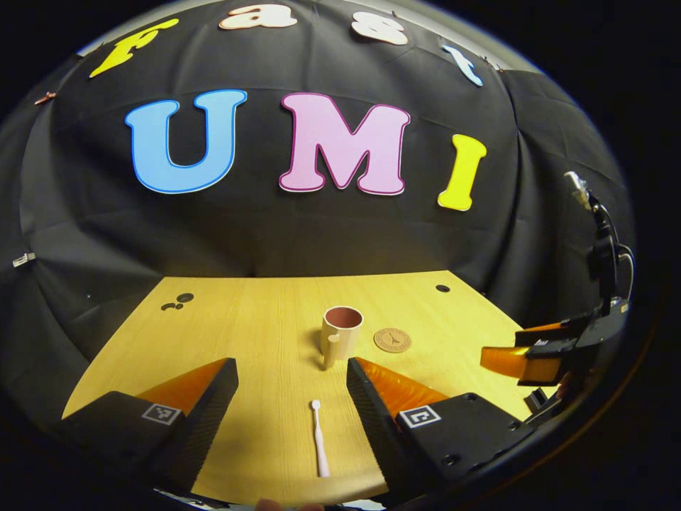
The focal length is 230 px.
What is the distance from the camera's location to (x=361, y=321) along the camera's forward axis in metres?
0.41

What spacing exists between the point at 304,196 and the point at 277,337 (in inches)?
15.72

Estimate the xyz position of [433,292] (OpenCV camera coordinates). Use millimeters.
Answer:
(315, 135, 706)

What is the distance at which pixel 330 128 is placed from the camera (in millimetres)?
487

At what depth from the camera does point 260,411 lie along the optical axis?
0.27m

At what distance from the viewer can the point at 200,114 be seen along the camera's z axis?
1.211ft

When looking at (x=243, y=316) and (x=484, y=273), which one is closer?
(x=243, y=316)

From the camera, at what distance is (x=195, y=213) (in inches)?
19.97

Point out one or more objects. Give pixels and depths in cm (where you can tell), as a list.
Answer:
- coaster (392, 340): 48.1 cm
- wooden desktop (240, 333): 43.8 cm
- pale toothbrush (319, 440)
- cream cup (340, 332): 38.1 cm

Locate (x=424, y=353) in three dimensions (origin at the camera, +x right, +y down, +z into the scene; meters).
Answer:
(0.198, 0.241, 0.442)

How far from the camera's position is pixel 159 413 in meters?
0.05

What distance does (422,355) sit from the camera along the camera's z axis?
0.44 meters

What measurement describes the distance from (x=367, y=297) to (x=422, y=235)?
30.8 centimetres

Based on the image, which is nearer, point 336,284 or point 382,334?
point 382,334

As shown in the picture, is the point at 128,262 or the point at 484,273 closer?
the point at 128,262

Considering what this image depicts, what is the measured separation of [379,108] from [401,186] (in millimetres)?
260

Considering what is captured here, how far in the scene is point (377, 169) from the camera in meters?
0.58

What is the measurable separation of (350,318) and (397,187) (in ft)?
1.42
